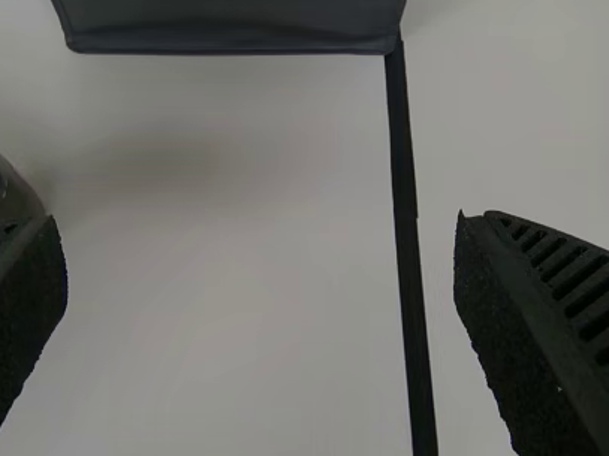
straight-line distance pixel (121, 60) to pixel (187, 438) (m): 0.32
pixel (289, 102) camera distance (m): 0.51
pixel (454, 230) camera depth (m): 0.47
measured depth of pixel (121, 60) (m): 0.52
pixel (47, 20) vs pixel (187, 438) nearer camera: pixel (187, 438)
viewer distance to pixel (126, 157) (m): 0.48
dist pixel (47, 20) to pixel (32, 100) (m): 0.09
